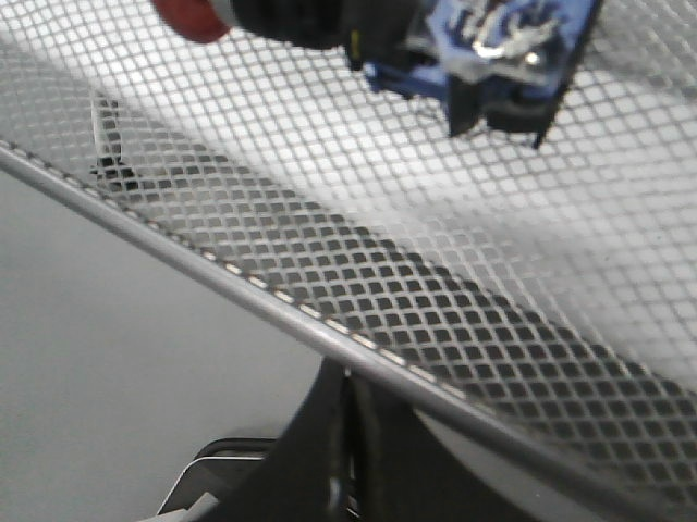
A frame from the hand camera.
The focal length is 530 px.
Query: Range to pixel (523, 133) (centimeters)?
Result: ~9.7 centimeters
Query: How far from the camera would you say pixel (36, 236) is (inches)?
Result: ~48.4 inches
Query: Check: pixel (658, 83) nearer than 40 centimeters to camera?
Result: yep
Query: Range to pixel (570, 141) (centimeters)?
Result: ~20.4 centimeters
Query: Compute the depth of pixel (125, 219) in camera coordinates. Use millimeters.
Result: ~127 millimeters
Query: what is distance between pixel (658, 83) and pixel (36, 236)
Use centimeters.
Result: ~131.3 centimeters
